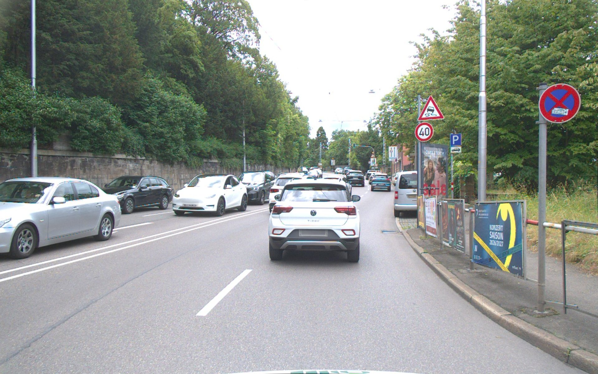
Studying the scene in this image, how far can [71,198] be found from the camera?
11208mm

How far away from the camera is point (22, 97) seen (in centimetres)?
1874

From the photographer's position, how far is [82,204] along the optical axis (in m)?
11.3

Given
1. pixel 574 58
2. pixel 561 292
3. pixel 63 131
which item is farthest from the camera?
pixel 63 131

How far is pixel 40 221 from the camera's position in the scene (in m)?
9.75

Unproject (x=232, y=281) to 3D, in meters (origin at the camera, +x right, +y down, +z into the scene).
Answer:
(-1.10, 1.44, 7.79)

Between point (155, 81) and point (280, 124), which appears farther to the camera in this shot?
point (280, 124)

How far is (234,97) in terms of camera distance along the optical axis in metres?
39.9

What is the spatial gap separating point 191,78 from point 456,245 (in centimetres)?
2978

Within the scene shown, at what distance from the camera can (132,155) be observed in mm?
26731

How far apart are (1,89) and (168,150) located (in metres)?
11.6

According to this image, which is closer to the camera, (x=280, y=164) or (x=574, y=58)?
(x=574, y=58)

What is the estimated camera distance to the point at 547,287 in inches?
235

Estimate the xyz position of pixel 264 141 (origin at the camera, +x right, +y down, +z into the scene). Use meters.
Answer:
(-3.95, -4.05, 50.31)

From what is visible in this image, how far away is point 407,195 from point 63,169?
14.7 meters

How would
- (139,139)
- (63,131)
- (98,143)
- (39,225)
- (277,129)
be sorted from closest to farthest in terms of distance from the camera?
1. (39,225)
2. (63,131)
3. (98,143)
4. (139,139)
5. (277,129)

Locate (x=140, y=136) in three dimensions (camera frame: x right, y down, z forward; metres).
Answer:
(-8.88, -2.44, 27.33)

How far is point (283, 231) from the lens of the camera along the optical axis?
8.82 metres

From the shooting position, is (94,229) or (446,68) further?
(446,68)

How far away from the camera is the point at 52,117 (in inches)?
779

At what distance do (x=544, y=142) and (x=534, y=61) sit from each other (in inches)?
123

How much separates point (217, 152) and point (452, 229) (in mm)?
30415

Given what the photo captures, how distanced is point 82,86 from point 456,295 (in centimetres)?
1994
